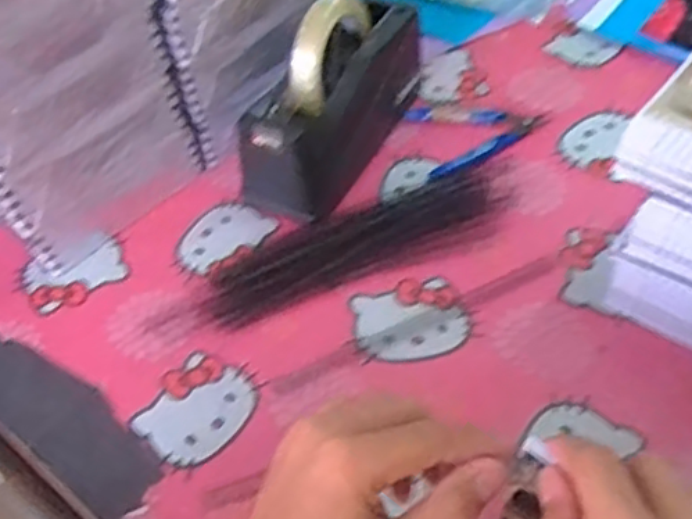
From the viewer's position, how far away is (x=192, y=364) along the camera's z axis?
1.911 feet

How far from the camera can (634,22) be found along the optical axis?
2.606 ft

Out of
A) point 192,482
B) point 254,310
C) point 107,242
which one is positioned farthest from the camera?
point 107,242

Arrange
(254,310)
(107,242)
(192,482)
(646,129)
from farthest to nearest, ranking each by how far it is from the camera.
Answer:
1. (107,242)
2. (254,310)
3. (192,482)
4. (646,129)

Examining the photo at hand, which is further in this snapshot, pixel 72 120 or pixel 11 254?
pixel 11 254

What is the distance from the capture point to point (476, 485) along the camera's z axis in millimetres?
343

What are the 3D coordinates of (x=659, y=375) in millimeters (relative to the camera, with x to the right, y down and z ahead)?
(212, 78, 544)

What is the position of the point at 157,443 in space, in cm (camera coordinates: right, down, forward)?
(-12.8, 12.4, 54.4)

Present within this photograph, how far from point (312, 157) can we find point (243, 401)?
0.201 m

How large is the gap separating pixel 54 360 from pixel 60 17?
252 millimetres

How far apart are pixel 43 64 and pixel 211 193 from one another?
0.659 feet

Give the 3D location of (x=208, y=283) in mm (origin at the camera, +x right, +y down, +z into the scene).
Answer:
(-108, 19, 628)

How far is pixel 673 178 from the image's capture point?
48.3cm

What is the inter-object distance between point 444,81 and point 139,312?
369 millimetres

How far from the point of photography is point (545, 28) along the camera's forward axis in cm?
81.7

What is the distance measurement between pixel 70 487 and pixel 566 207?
42.7cm

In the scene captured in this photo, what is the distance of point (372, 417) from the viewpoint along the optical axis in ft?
1.132

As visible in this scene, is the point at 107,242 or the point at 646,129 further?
the point at 107,242

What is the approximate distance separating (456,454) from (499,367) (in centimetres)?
22.4

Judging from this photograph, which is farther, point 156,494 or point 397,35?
point 397,35

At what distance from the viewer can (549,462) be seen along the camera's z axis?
34.3cm

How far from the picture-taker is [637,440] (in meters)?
0.517

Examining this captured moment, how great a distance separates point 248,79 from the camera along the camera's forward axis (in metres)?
0.697
